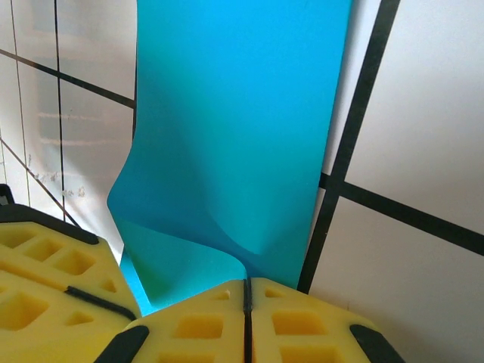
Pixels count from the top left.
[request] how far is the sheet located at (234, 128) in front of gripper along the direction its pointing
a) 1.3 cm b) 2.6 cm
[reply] b) 2.6 cm
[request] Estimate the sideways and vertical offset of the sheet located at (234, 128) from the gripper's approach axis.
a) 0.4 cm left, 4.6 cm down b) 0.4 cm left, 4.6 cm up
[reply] b) 0.4 cm left, 4.6 cm up
